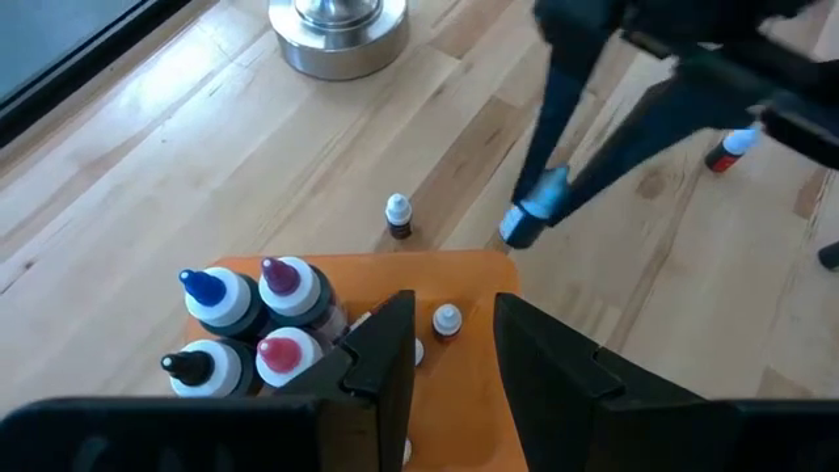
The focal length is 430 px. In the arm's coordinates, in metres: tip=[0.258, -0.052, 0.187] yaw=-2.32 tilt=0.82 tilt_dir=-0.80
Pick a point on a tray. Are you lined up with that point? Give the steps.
Tray: pixel (462, 279)
Where the gripper would land if lowered straight down: (423, 399)
Gap right in the picture ≈ 0.027 m
Gap up in the picture ≈ 0.083 m
Picture right, in the arm's axes = (cos(yaw), sin(yaw)) = (cos(-2.32), sin(-2.32)) = (-0.681, -0.732)
Picture up, in the arm's axes = (-sin(yaw), cos(yaw)) = (0.732, -0.681)
Move = gap right × picture right + gap up × picture up = 0.027 × (-0.681, -0.732) + 0.083 × (0.732, -0.681) = (0.042, -0.076) m
Target = tip + move = (0.258, -0.052) + (0.042, -0.076) = (0.300, -0.128) m
Distance to move = √(0.042² + (-0.076)²) = 0.087 m
Lined up (within 0.02 m)? 0.087 ≥ 0.02, so no
